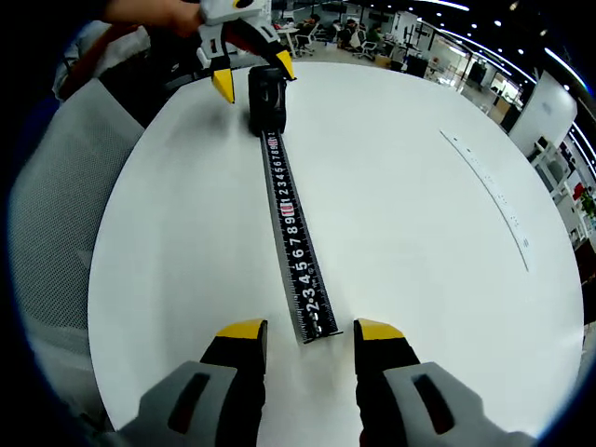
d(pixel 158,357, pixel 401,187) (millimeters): 292
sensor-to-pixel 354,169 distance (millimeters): 207
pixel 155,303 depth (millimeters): 127
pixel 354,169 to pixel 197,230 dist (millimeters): 172
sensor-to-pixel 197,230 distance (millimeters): 164
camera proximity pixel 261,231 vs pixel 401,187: pixel 261,231
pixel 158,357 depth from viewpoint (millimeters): 104
